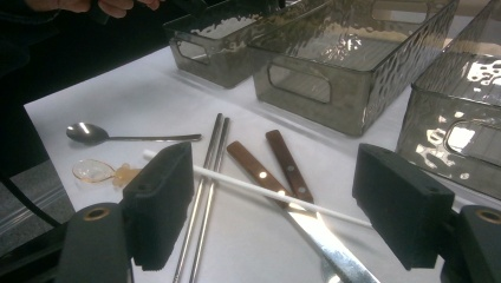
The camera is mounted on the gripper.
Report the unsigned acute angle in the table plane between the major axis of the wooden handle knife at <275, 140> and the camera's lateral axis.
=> 77°
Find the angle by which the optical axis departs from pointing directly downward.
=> 49°
